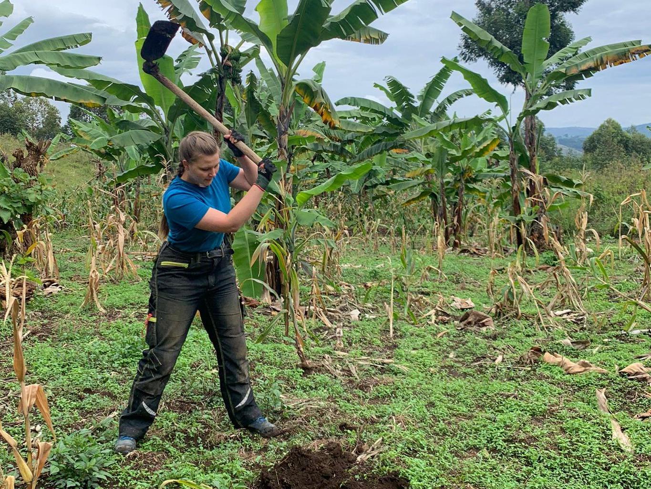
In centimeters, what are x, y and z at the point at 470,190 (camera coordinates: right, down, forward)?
(304, -113, 1168)

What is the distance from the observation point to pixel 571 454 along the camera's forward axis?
3223 millimetres

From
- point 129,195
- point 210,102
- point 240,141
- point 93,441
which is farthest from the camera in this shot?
point 129,195

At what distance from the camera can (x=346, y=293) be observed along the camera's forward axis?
281 inches

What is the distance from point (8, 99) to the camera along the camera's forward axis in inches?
955

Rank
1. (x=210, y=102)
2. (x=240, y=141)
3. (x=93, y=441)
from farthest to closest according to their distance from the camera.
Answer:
(x=210, y=102)
(x=240, y=141)
(x=93, y=441)

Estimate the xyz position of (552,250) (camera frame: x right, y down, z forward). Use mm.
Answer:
(4080, 116, 9984)

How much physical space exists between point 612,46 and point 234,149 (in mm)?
7692

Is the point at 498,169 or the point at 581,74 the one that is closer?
the point at 581,74

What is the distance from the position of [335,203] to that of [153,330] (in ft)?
29.7

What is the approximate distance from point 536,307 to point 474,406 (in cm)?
194

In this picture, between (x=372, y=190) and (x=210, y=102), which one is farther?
(x=372, y=190)

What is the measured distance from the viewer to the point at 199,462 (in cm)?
317

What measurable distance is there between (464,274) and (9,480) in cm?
746

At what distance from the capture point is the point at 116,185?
1062 cm

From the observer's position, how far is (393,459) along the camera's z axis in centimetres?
317

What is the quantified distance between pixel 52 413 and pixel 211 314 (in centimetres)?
128

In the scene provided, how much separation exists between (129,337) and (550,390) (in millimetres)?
3528

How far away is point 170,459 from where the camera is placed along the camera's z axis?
10.5ft

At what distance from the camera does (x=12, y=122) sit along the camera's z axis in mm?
24844

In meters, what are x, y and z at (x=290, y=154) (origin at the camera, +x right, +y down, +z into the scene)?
(-0.42, -1.08, 6.72)

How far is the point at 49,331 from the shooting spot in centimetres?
528

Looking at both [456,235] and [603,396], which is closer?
[603,396]
